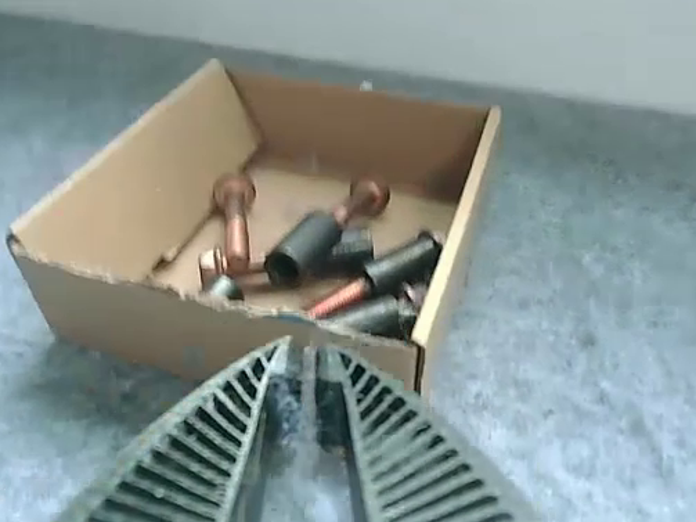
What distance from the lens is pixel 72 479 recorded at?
209 mm

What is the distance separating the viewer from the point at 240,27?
46.0 centimetres

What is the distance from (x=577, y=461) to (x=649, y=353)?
6.2cm

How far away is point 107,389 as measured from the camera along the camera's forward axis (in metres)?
0.236

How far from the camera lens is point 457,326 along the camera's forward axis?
25.7 centimetres

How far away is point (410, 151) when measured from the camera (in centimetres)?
31.8

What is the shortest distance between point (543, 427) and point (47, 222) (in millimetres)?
194

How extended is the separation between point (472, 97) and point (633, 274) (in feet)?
0.580

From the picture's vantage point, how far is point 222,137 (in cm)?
31.6

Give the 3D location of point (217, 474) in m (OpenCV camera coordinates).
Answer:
(-0.019, 0.031, 0.093)

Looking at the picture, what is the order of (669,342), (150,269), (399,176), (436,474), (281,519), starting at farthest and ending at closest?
1. (399,176)
2. (150,269)
3. (669,342)
4. (281,519)
5. (436,474)

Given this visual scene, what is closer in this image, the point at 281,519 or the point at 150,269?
the point at 281,519

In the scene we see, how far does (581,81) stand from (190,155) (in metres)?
0.255

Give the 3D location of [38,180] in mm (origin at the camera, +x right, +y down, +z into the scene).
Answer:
(-168, -44, 340)

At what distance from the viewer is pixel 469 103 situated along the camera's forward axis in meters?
0.401

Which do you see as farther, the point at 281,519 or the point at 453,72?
the point at 453,72

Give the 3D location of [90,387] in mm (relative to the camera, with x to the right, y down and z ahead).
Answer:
(-96, 47, 237)

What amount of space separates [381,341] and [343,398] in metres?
0.078

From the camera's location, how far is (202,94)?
30.8cm

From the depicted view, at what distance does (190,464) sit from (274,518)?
11.9 centimetres

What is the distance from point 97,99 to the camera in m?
0.410

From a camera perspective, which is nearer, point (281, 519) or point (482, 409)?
point (281, 519)

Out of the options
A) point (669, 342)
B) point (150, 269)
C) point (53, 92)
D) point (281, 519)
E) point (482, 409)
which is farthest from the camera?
point (53, 92)
